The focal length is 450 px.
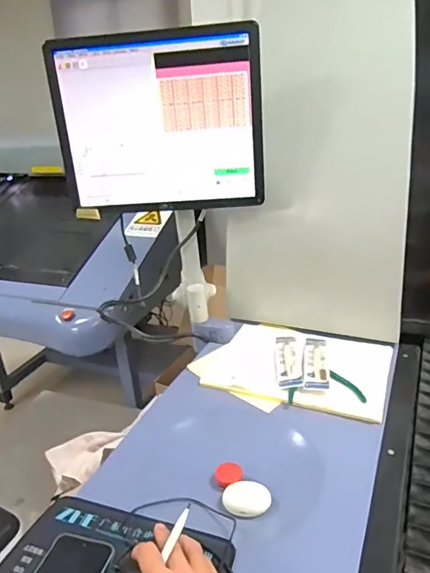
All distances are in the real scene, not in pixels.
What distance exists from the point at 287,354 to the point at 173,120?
47.8cm

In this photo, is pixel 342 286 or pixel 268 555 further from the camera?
pixel 342 286

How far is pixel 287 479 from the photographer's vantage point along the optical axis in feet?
2.003

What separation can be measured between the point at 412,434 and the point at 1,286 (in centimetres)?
124.2

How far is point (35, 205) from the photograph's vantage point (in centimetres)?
213.8

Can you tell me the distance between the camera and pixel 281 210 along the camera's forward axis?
922mm

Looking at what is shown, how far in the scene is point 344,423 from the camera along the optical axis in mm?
689

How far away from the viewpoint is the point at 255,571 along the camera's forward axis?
49.1 cm

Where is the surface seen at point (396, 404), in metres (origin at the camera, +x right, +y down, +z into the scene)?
(0.294, 0.191, 0.726)

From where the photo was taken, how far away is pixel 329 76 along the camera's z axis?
35.23 inches

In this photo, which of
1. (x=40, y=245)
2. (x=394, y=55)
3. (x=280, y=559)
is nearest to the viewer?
(x=280, y=559)

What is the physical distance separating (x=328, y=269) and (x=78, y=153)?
0.539 metres

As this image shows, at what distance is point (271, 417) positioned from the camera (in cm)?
71.5

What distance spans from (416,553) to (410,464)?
0.438 feet

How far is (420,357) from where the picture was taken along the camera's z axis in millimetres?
858

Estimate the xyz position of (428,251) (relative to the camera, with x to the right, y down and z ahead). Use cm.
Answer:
(77.4, -12.8, 162.7)

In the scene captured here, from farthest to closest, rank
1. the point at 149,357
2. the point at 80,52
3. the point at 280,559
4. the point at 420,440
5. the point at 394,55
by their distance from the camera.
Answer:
1. the point at 149,357
2. the point at 394,55
3. the point at 80,52
4. the point at 420,440
5. the point at 280,559

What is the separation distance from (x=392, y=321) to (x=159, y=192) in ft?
1.692

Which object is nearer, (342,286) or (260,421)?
(260,421)

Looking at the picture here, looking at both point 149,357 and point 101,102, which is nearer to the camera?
point 101,102

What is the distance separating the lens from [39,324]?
4.733 feet

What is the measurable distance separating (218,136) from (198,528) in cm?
61.9

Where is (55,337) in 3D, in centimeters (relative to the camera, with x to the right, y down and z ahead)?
(-50.9, 16.3, 143.0)
